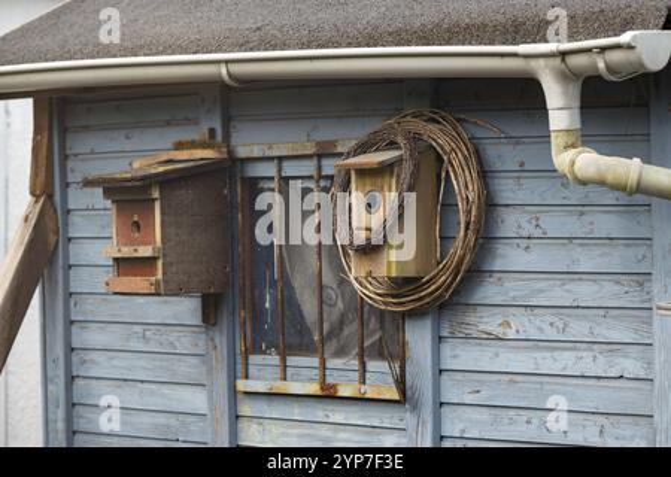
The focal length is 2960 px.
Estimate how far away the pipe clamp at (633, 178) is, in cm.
999.2
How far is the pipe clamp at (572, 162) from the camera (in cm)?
1031.2
